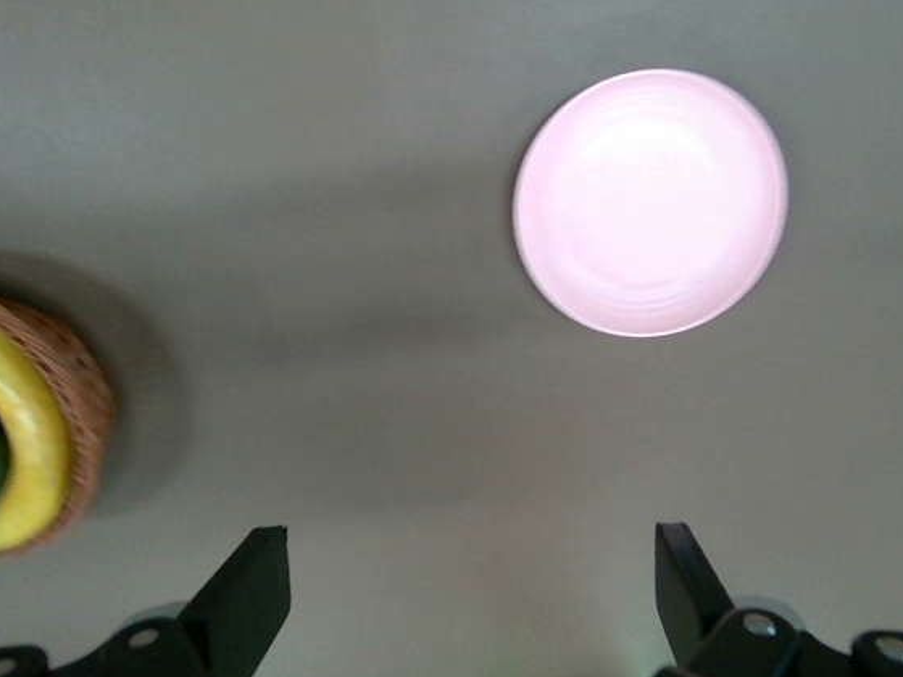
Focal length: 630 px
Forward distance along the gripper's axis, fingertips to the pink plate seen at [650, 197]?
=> About 0.322 metres
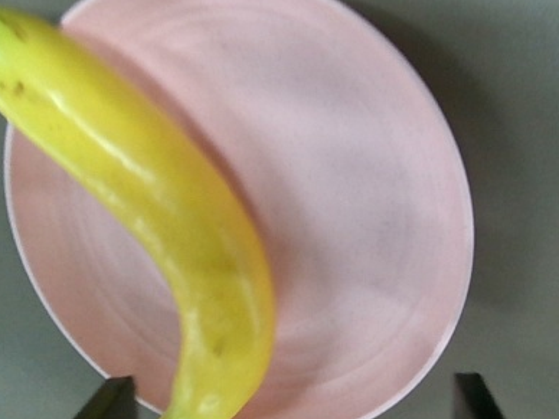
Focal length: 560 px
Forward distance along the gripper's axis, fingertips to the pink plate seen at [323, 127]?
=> About 0.064 metres
